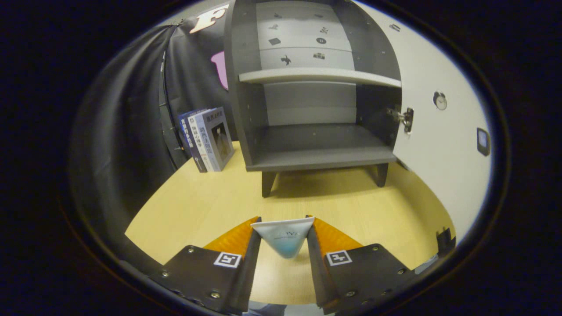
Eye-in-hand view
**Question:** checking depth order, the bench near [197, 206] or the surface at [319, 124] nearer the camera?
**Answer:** Pretty sure it's the bench near [197, 206].

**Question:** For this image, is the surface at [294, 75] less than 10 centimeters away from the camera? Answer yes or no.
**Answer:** no

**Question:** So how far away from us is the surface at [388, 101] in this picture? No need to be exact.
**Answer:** Estimated at 27 centimeters.

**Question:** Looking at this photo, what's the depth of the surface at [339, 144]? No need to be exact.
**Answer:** Somewhere near 35 centimeters.

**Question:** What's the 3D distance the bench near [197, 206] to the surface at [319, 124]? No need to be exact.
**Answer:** About 54 centimeters, straight-line.

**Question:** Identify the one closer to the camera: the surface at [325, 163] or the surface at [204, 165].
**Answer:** The surface at [325, 163].

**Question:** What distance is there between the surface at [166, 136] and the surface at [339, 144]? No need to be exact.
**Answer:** roughly 94 centimeters

